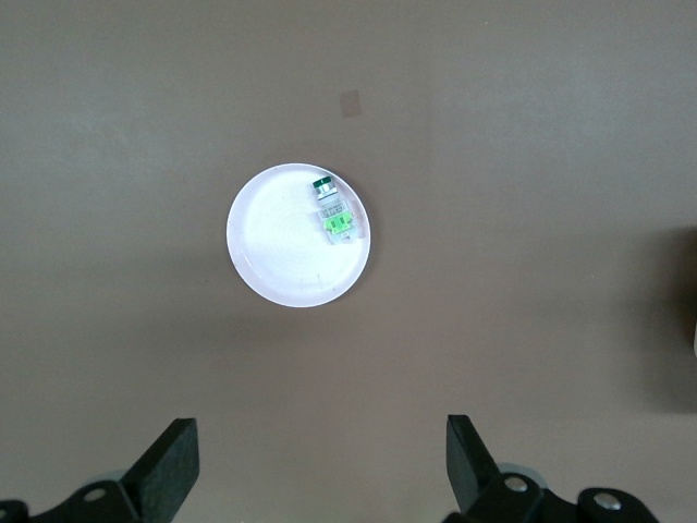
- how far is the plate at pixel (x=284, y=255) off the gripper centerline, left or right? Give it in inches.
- Left: 3.1 in
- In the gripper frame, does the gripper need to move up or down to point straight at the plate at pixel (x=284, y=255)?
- Up
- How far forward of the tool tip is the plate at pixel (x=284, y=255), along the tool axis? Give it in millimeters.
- 398 mm
